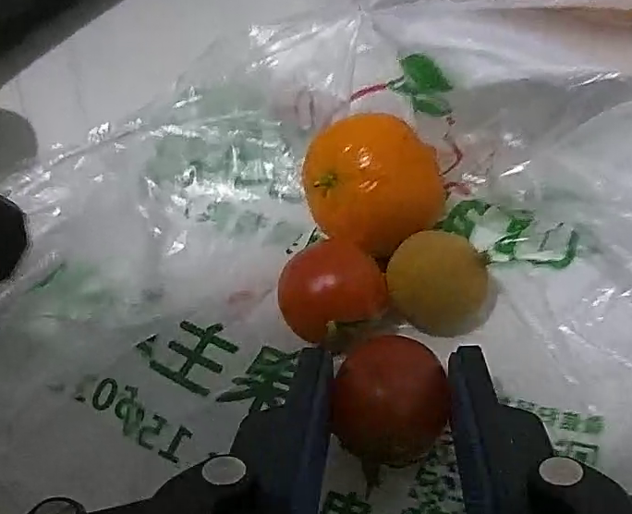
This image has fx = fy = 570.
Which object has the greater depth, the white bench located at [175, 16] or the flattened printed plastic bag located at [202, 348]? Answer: white bench
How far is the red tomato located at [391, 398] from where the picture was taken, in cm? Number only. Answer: 11
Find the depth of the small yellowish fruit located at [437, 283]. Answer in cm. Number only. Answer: 14
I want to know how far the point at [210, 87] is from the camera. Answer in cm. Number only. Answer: 21
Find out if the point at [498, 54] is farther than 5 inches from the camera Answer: Yes
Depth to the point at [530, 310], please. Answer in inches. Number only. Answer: 6
